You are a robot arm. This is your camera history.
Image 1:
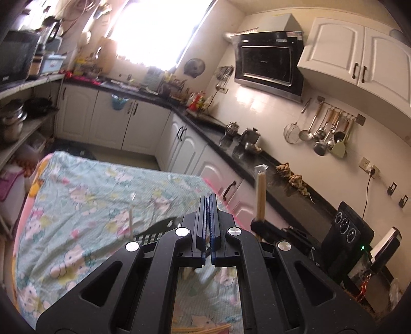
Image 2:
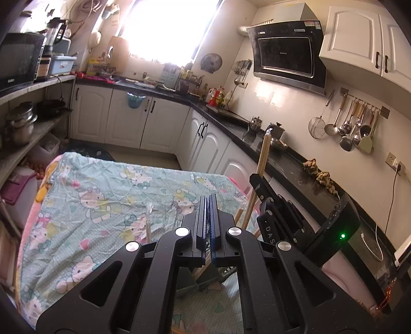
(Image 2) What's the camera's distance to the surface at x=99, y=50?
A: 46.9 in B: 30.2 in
A
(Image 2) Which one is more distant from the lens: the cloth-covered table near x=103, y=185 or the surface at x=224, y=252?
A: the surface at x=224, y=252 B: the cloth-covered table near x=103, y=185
B
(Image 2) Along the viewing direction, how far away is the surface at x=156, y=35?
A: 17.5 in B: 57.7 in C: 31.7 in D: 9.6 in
B
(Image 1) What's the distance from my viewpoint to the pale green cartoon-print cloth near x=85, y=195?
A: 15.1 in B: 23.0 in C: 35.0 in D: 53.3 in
A
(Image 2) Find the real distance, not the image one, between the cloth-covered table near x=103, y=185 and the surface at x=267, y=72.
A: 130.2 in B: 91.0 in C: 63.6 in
C
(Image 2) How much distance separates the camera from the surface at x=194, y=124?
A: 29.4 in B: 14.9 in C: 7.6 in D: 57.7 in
D
